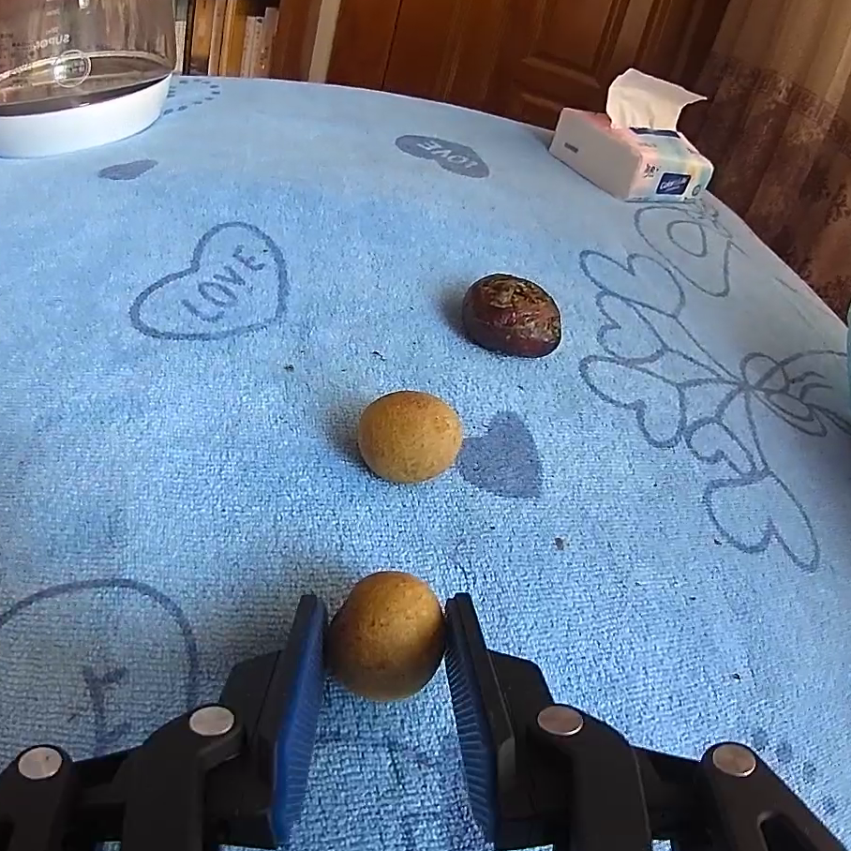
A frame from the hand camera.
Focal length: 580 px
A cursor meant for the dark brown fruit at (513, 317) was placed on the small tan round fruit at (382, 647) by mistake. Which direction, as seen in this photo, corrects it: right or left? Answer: right
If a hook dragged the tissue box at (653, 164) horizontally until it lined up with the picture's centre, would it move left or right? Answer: left
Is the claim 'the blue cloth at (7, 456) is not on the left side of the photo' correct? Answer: no
